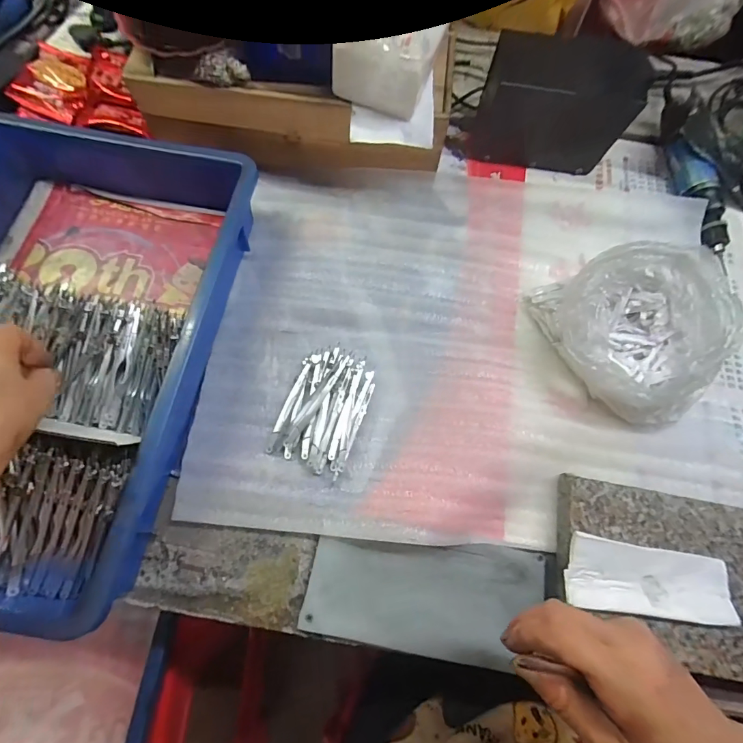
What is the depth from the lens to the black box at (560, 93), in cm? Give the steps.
Opposite edges: (478, 103), (646, 102)
Actual size across the view ~ 20.4 cm
Size in the image = sqrt((646 - 478)**2 + (103 - 102)**2) = 168 px
Focal length ~ 410 px
Distance = focal length * actual size / size in the image = 410 * 20.4 / 168 = 49.8 cm
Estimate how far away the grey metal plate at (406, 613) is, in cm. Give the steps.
Opposite edges: (313, 558), (542, 600)
Actual size across the view ~ 19.5 cm
Size in the image = sqrt((542 - 313)**2 + (600 - 558)**2) = 233 px
Distance = focal length * actual size / size in the image = 410 * 19.5 / 233 = 34.3 cm
